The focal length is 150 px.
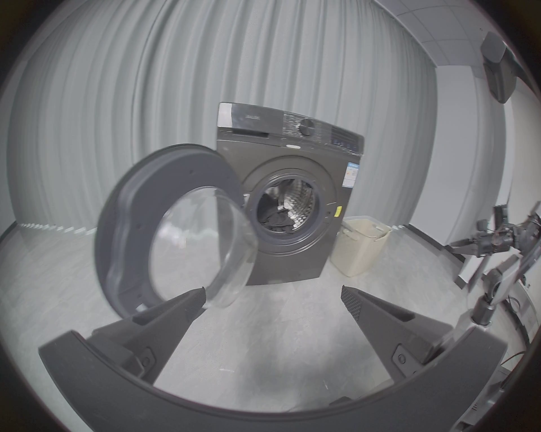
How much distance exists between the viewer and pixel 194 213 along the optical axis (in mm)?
260

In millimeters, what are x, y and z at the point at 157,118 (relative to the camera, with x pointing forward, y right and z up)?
(672, -703, 609)

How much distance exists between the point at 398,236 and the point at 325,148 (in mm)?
1961

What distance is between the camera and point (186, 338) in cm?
44.9

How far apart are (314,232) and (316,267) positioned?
0.834 feet

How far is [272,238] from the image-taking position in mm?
656

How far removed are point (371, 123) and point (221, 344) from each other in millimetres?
1865

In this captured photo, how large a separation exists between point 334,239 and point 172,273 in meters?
0.726

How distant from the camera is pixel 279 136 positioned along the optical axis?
17.94 inches

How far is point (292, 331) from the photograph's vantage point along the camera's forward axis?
1.821ft

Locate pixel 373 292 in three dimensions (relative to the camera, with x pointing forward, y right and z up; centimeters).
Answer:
(76.7, 68.3, -51.3)

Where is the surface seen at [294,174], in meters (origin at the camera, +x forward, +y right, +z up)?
(0.537, 0.093, 0.154)

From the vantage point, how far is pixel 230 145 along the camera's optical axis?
1.451ft

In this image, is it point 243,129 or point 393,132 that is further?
point 393,132

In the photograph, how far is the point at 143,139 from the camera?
71.0cm

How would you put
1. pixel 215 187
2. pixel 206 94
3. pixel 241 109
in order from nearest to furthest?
1. pixel 215 187
2. pixel 241 109
3. pixel 206 94

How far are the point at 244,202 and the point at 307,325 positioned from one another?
2.104 feet

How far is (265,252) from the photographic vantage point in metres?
0.674

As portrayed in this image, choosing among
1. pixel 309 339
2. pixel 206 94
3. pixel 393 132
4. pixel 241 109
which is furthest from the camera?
pixel 393 132

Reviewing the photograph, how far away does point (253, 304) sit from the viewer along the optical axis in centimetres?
67.2

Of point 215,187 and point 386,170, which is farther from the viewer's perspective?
point 386,170

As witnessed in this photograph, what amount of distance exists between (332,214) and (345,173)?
0.640 ft

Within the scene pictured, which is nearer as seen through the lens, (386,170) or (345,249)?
(345,249)
